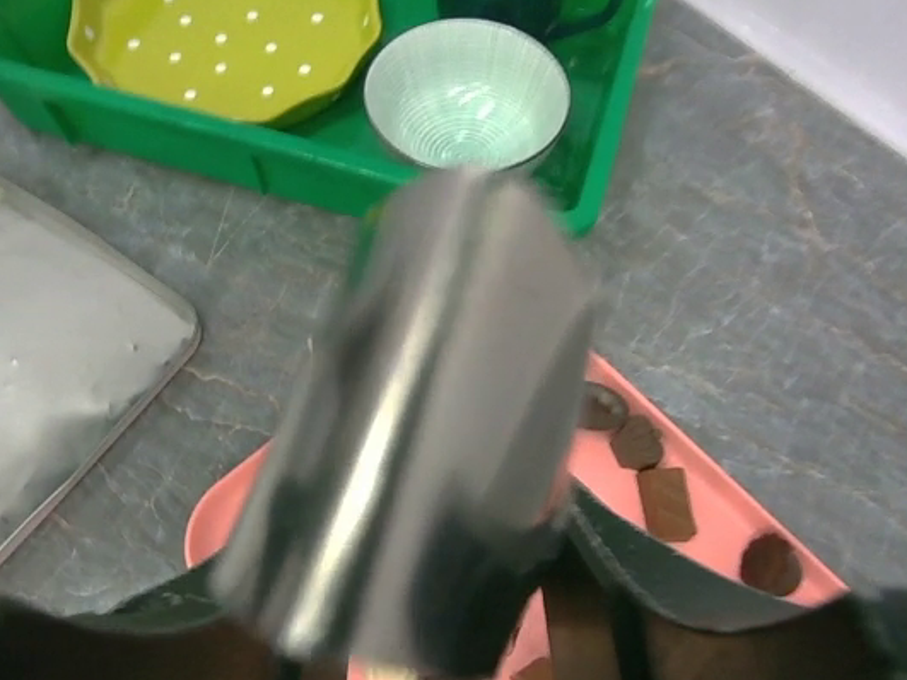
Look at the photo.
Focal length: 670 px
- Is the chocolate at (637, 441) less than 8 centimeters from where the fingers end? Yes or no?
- no
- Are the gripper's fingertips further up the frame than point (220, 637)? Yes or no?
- yes
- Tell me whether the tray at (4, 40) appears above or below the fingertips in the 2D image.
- above
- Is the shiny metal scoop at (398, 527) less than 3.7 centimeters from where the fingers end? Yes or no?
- no
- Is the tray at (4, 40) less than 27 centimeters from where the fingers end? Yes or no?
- no
